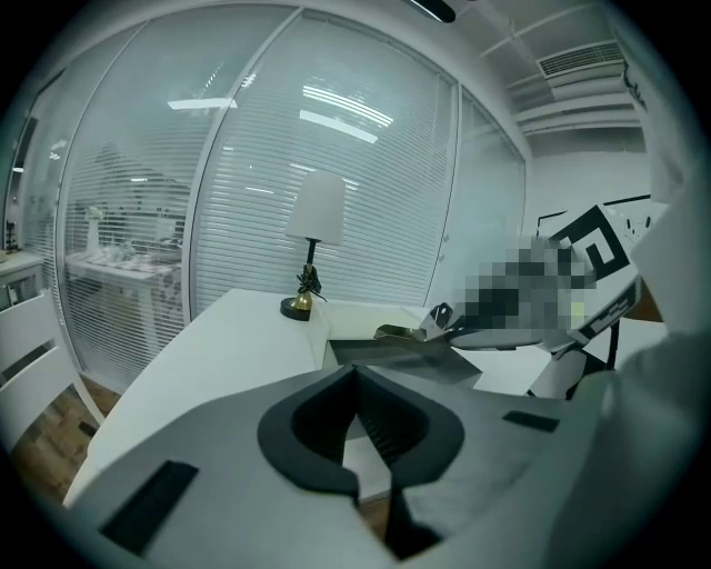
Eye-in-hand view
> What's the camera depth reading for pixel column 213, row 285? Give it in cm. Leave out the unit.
54.8
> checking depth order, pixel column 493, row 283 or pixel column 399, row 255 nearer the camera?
pixel column 493, row 283
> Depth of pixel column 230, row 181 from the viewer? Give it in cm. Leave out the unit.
47.9
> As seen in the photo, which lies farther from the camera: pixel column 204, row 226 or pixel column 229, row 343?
pixel column 204, row 226
